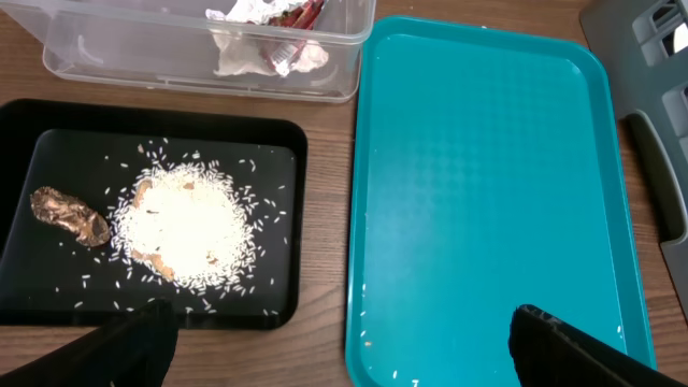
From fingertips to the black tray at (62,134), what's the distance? Around 14.6 in to the black tray at (62,134).
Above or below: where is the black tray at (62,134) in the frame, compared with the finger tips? In the frame, the black tray at (62,134) is above the finger tips.
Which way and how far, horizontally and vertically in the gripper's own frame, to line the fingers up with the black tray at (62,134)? It's 10.7 in to the left and 0.9 in down in the gripper's frame.
